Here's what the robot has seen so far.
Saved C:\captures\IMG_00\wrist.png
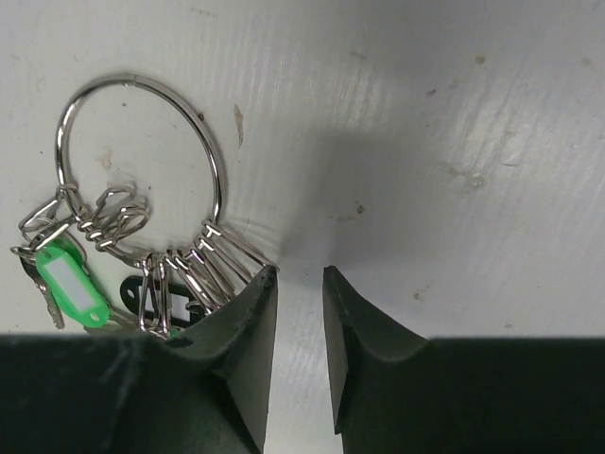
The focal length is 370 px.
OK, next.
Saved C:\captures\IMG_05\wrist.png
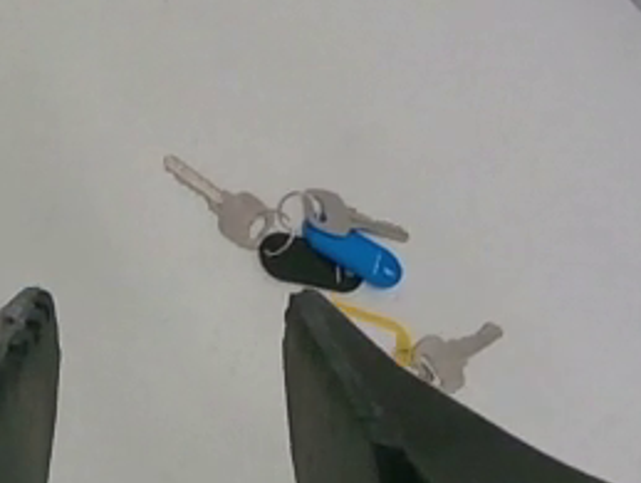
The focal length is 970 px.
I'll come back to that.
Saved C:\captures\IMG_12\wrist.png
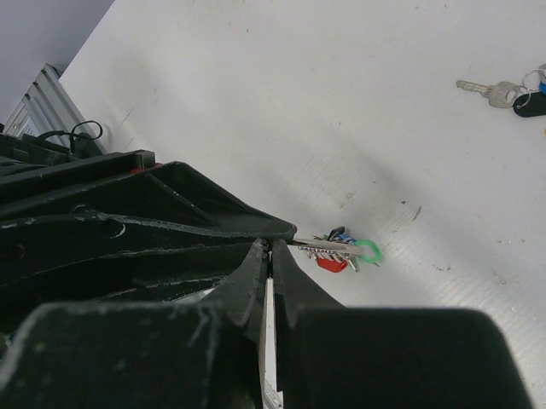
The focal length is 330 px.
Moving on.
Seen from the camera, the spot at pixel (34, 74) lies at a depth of 636 mm.
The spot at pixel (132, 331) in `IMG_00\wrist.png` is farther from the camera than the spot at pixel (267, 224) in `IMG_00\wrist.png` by 39 mm.
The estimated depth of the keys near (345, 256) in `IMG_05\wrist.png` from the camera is 417 mm.
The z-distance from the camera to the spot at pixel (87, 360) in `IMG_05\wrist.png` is 347 mm.
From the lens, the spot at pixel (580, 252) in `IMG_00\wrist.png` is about 127 mm away.
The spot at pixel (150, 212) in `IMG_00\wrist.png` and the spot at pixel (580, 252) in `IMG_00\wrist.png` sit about 173 mm from each other.
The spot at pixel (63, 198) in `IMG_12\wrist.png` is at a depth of 133 mm.
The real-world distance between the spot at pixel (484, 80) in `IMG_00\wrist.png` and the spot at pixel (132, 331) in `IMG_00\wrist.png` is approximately 196 mm.
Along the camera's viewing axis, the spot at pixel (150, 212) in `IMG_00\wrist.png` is 169 mm out.
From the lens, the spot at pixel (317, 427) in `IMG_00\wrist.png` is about 189 mm away.
